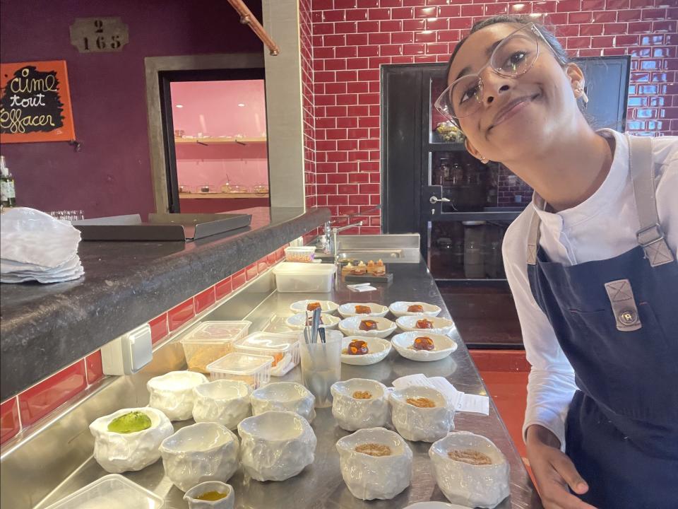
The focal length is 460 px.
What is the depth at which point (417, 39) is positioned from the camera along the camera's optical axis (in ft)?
13.3

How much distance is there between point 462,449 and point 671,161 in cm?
84

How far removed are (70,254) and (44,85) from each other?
13.2ft

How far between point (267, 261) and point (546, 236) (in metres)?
1.68

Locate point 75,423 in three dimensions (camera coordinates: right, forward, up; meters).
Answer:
(-0.57, 1.01, -0.37)

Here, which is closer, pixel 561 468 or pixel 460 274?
pixel 561 468

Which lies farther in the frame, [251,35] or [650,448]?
[251,35]

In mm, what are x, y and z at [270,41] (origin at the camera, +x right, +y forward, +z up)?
(-361, 2441, 1127)

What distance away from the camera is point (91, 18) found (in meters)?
3.90

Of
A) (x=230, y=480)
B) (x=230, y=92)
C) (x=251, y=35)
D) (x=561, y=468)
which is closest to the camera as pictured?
(x=230, y=480)

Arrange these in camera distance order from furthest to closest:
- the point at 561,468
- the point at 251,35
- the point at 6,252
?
the point at 251,35 > the point at 561,468 > the point at 6,252

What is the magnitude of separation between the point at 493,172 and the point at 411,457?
150 inches

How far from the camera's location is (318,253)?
3.24m

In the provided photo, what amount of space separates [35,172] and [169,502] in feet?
13.6

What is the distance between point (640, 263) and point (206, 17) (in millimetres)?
3778

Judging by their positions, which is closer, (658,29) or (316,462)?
(316,462)

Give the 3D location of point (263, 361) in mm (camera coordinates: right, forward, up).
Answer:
(-224, 1372, -318)

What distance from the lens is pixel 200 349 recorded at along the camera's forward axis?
1.45 metres

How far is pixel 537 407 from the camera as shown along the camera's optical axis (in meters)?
1.35

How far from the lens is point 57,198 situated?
13.6 ft

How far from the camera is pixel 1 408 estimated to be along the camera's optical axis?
0.83m

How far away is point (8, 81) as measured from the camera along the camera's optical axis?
60cm

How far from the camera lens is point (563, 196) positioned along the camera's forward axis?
1232mm
